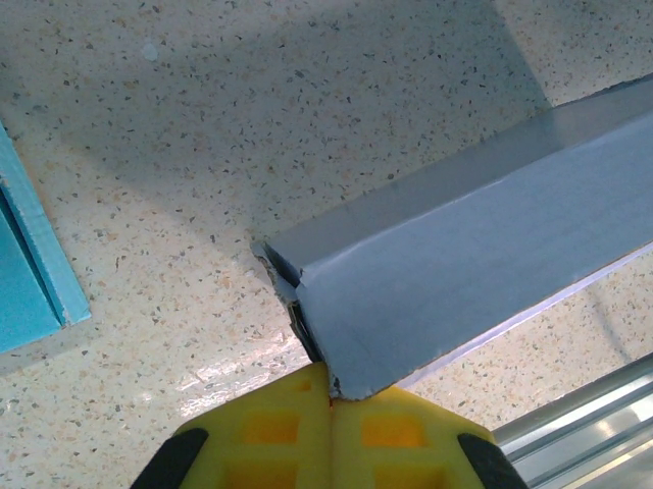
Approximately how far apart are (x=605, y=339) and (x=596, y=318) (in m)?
0.020

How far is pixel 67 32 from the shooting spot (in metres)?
0.179

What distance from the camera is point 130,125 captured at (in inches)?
7.51

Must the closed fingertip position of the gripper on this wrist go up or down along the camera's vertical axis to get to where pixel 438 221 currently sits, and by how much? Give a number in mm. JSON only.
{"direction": "up", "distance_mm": 39}

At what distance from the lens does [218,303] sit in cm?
21.4

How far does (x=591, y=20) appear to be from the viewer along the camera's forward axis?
0.803ft

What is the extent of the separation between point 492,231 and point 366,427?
52 mm

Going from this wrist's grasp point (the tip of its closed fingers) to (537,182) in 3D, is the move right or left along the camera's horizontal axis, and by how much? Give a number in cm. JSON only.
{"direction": "right", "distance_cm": 5.1}

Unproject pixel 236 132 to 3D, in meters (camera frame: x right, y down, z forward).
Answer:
(-0.046, -0.057, 0.203)

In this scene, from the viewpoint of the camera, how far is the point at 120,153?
0.628ft

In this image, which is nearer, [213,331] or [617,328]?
[213,331]

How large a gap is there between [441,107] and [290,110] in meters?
0.088

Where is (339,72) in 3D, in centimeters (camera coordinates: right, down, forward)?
(0.7, -9.1, 21.1)

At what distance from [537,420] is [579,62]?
0.797 feet

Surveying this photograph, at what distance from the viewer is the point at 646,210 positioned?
0.313 feet

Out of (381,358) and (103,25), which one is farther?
(103,25)

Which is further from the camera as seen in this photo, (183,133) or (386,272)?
(183,133)

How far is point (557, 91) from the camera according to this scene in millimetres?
246

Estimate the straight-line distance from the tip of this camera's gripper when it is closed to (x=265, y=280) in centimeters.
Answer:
13.1

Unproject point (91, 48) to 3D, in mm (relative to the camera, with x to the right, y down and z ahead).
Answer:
(-109, -91, 182)

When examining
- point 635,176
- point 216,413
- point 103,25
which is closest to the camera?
point 216,413

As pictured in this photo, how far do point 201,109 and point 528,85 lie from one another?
19.3 cm

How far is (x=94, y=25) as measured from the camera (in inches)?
7.12

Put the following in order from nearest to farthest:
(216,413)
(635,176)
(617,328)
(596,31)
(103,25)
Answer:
(216,413)
(635,176)
(103,25)
(596,31)
(617,328)

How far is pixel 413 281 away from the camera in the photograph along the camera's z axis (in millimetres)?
85

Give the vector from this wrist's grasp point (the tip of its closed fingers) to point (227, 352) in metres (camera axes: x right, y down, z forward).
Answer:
(-0.056, 0.026, 0.126)

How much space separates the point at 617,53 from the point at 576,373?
219mm
